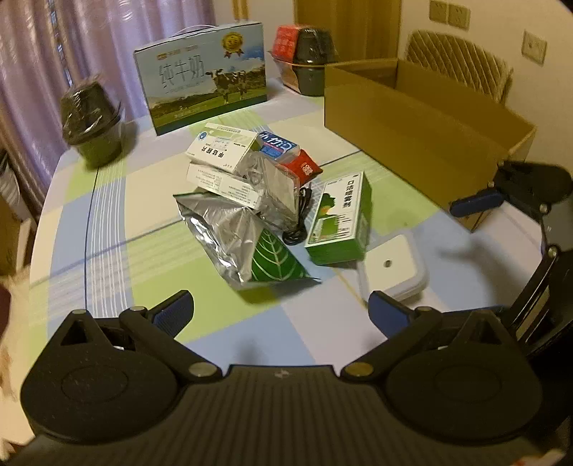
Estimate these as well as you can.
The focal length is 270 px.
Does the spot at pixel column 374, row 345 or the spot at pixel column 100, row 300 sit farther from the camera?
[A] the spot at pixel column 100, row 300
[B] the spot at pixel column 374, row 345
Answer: A
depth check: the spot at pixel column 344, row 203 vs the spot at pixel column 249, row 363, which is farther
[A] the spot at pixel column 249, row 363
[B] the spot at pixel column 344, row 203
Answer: B
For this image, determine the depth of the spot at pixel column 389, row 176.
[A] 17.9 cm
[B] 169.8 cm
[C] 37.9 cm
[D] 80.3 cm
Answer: C
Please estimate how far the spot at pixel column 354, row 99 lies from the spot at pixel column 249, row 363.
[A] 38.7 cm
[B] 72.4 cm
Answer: A
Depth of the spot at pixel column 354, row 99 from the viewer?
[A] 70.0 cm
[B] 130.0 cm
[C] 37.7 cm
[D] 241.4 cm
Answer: C
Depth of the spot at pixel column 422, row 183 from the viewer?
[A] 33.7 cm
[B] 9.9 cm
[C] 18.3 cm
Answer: A
